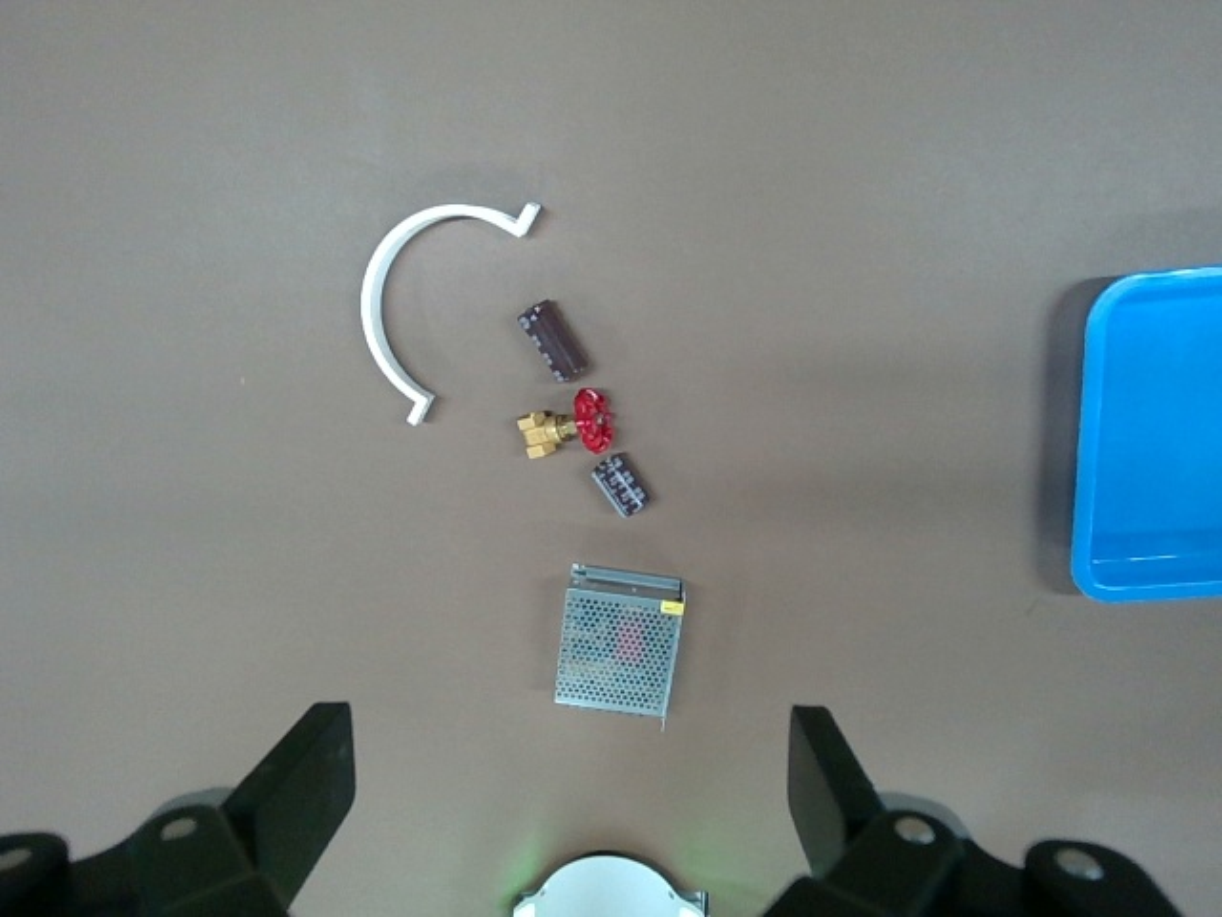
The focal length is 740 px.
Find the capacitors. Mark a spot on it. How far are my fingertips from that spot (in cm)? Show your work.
Where the fingertips would meet: pixel (570, 746), depth ≈ 16.4 cm
Capacitors: pixel (550, 342), depth ≈ 58.0 cm
Ahead = object depth − fingertip depth = 58.0 − 16.4 = 41.6 cm
Right of the fingertips ≈ -4.1 cm
Down from the fingertips ≈ -15.9 cm
Distance = √(ahead² + right² + down²) = √(41.6² + (-4.1)² + (-15.9)²) = 44.7 cm
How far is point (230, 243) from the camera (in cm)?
59.5
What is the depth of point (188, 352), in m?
0.62
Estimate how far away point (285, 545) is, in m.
0.66
